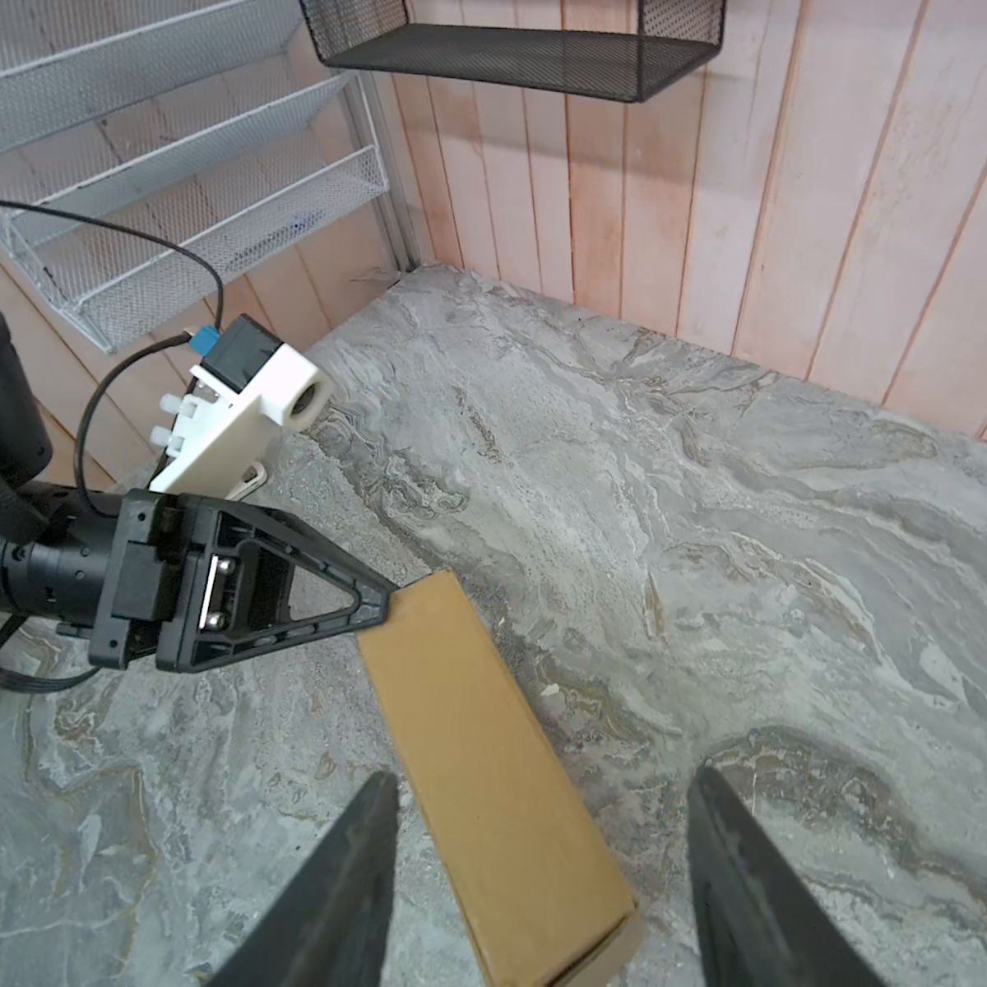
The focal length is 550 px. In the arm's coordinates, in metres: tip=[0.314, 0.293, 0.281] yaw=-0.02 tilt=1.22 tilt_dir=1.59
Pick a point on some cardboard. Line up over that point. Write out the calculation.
Cardboard: at (543, 892)
Going straight down, the gripper lands at: (588, 911)
Error right in the image ≈ -0.014 m
Error up in the image ≈ 0.004 m
Image right, in the arm's axes = (cos(yaw), sin(yaw)) = (cos(-0.02), sin(-0.02)) = (1.000, -0.020)
Image up, in the arm's axes = (-sin(yaw), cos(yaw)) = (0.020, 1.000)
Move = error right · image right + error up · image up = -0.014 · (1.000, -0.020) + 0.004 · (0.020, 1.000) = (-0.014, 0.004) m
Target = tip + move = (0.314, 0.293) + (-0.014, 0.004) = (0.300, 0.297) m
Distance to move = √((-0.014)² + 0.004²) = 0.015 m
Lined up already (within 0.02 m)? 0.015 < 0.02, so yes
